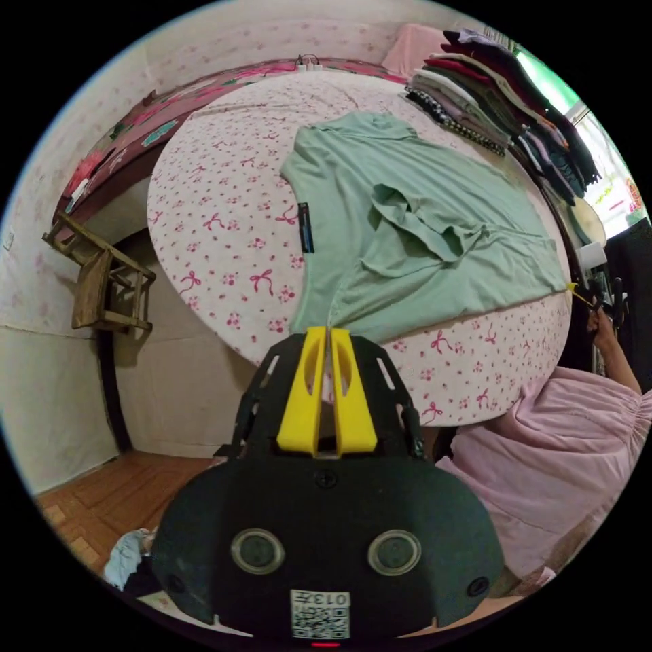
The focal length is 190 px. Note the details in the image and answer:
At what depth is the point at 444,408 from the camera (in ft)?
0.55

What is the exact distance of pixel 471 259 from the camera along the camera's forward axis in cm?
19.1

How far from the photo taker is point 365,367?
91 mm

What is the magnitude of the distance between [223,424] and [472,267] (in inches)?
40.20

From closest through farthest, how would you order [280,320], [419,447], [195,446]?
[419,447] < [280,320] < [195,446]

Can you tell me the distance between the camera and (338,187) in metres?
0.18

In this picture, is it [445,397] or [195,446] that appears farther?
[195,446]

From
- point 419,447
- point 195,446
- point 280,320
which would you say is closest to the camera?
point 419,447

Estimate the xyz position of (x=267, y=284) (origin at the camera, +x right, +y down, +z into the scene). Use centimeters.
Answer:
(-5.6, -4.2, 16.5)

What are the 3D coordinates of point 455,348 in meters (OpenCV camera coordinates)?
(0.134, 0.019, 0.177)

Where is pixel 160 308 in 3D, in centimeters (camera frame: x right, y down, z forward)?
(-88.2, -11.7, 76.8)

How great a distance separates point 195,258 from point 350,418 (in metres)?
0.20

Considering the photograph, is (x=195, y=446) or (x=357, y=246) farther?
(x=195, y=446)

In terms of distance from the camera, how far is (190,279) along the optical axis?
0.16 meters

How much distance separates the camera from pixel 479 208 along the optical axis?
20.7 centimetres

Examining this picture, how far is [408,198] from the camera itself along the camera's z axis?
0.17 metres

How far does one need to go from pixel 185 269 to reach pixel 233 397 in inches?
30.20

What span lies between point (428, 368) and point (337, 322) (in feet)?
0.33

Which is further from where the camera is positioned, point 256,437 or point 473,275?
point 473,275

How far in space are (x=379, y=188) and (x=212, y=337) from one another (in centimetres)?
88.0

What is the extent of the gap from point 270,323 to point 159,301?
3.455 feet

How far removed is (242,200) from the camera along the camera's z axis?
173 mm

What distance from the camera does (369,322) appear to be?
167 millimetres
